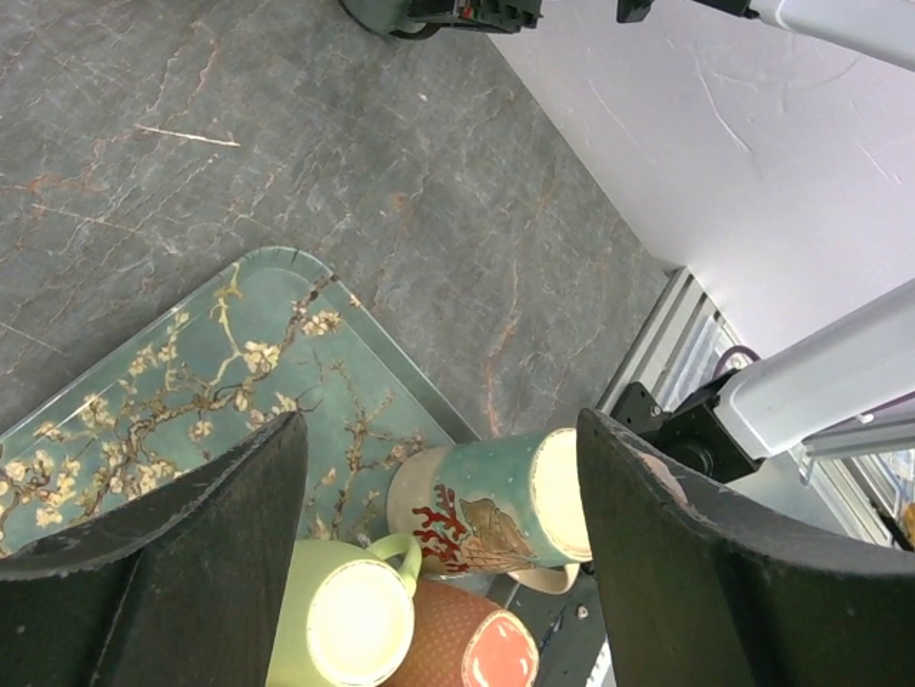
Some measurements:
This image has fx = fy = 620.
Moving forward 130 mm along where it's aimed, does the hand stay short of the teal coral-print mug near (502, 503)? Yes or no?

no

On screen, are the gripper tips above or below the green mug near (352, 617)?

above

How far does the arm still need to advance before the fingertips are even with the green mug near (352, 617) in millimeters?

5 mm

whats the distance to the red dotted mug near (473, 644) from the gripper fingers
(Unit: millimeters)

220 mm

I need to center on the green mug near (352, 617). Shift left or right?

left

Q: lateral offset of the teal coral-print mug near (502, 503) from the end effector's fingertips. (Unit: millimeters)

right by 33 mm

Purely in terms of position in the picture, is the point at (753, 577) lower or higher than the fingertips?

lower

